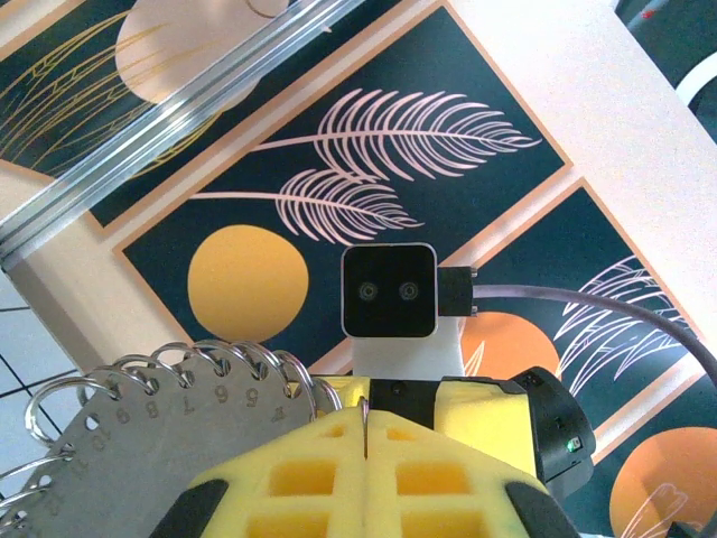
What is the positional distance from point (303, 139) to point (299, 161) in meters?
0.03

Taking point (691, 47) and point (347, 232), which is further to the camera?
point (691, 47)

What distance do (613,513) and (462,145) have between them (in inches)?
24.12

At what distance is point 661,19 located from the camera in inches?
73.77

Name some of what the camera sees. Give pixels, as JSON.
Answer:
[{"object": "keyring", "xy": [168, 392]}]

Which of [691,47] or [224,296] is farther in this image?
[691,47]

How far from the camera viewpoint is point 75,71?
472mm

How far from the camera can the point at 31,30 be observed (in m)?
0.40

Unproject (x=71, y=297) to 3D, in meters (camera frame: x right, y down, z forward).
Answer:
(-0.418, 0.038, 0.644)

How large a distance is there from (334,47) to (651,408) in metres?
0.74

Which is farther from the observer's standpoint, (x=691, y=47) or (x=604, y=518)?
(x=691, y=47)

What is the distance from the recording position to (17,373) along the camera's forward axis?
47.3cm

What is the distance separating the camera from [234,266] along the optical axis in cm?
66.1

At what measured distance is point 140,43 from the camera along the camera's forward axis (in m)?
0.50

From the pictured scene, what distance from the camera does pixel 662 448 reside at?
0.68 metres

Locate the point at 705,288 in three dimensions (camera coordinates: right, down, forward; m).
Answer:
(0.542, 0.027, 0.681)

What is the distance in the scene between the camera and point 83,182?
625 millimetres

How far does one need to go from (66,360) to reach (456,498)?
63.1 cm
